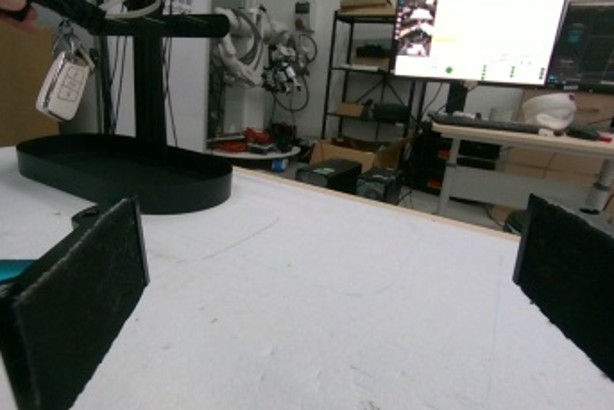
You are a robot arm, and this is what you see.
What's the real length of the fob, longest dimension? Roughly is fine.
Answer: ~8cm
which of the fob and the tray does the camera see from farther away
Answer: the tray
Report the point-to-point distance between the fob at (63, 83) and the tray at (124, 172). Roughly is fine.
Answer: ~15cm
